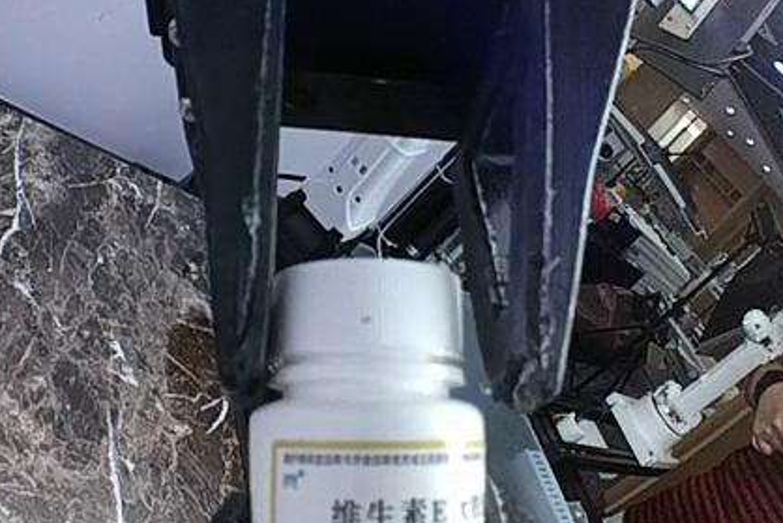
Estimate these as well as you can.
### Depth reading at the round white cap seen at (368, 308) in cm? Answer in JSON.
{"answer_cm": 8.1}

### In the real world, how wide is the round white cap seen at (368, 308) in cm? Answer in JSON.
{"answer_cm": 1.3}

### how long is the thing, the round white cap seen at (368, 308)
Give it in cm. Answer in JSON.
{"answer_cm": 2.6}

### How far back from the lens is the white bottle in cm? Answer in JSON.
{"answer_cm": 7.0}

